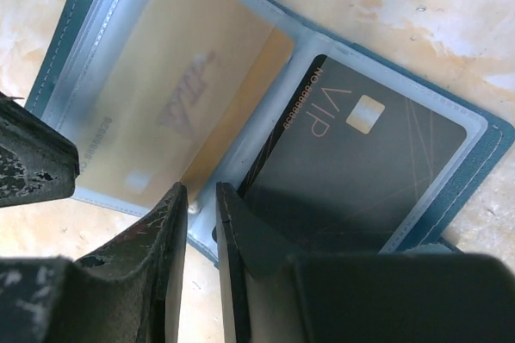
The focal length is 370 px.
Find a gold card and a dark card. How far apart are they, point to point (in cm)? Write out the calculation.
Gold card: pixel (206, 53), depth ≈ 12.7 cm
Dark card: pixel (358, 149), depth ≈ 13.1 cm
Offset in the image plane ≈ 6.3 cm
Depth offset = 13.1 − 12.7 = 0.4 cm
Total distance = √(offset in the image plane² + depth offset²) = √(6.3² + 0.4²) = 6.3 cm
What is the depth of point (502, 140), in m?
0.12
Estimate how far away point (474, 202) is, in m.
0.12
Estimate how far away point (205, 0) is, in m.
0.12
